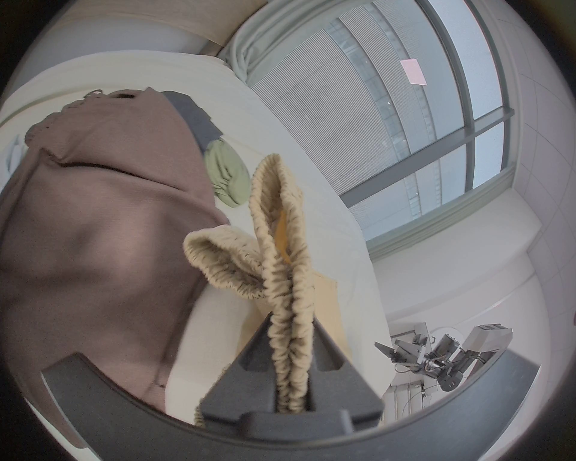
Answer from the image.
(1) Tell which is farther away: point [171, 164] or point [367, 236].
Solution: point [367, 236]
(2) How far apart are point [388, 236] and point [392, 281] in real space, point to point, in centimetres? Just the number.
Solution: 63
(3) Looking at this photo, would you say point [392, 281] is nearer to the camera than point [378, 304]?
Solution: nope
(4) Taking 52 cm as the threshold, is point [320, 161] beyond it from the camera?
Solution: yep
